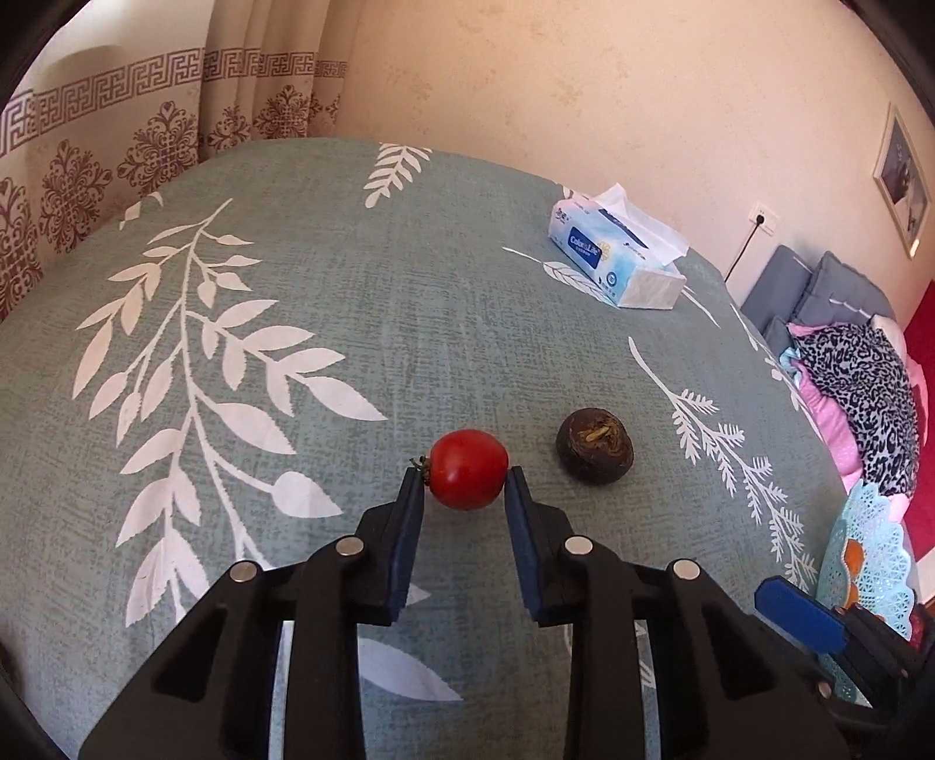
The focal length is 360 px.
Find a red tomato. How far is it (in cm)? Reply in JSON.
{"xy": [467, 467], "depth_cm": 11.3}
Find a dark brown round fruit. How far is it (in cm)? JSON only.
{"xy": [594, 445], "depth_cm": 15.4}
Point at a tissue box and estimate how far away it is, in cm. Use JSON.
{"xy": [616, 263], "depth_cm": 26.9}
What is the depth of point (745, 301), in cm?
119.0
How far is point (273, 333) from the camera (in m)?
0.171
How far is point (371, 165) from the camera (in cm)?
33.9
